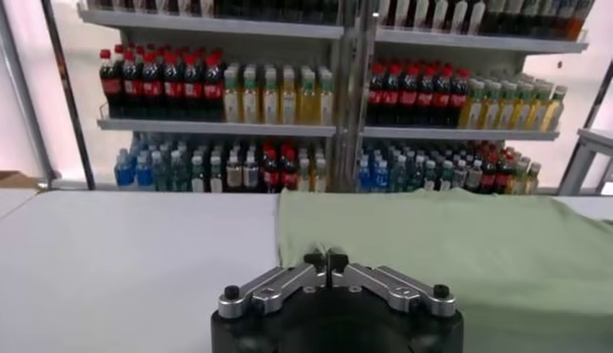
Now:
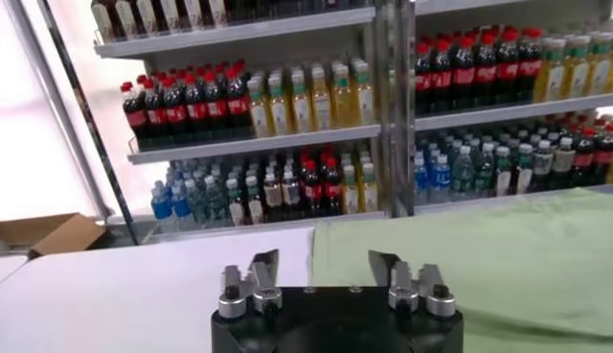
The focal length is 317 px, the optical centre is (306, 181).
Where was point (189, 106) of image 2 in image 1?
[166, 83]
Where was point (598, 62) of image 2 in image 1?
[505, 105]
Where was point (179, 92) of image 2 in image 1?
[157, 68]
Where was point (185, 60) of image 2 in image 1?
[164, 40]
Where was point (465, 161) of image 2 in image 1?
[401, 168]
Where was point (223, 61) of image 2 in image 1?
[200, 48]
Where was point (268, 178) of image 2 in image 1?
[231, 160]
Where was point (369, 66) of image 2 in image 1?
[332, 76]
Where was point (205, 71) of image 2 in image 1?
[183, 53]
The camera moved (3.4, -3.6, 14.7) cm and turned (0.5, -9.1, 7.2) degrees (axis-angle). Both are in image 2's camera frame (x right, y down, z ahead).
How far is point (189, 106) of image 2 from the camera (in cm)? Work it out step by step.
Match in image 1: (166, 83)
Lens distortion: small
Without the rotation = (166, 83) rotated by (-0.5, 9.1, -7.2) degrees = (213, 106)
Parallax in x = 213 − 189 = 24 px
Pixels from centre = 213 − 306 = -93 px
Depth = (focal length × move right − pixels from centre × move ahead) ÷ parallax = (317 × 3.4 − (-93) × 14.7) ÷ 24 = (1077.8 − (-1367.1)) ÷ 24 = 2444.9 ÷ 24 = 101.9 cm
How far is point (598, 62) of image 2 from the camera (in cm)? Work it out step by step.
Match in image 1: (505, 105)
Lens distortion: small
Without the rotation = (505, 105) rotated by (-0.5, 9.1, -7.2) degrees = (570, 68)
Parallax in x = 570 − 598 = -28 px
Pixels from centre = 570 − 306 = 264 px
Depth = (focal length × move right − pixels from centre × move ahead) ÷ parallax = (317 × 3.4 − 264 × 14.7) ÷ (-28) = (1077.8 − 3880.8) ÷ (-28) = -2803 ÷ (-28) = 100.1 cm
